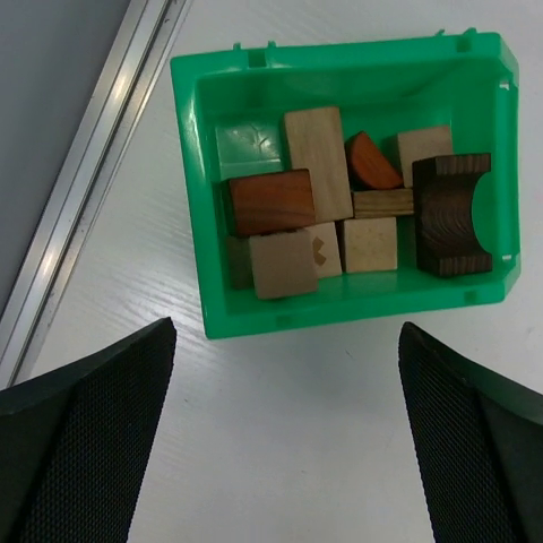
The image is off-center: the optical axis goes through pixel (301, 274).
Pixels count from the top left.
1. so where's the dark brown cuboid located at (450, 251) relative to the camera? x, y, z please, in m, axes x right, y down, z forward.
0.077, -0.012, 0.228
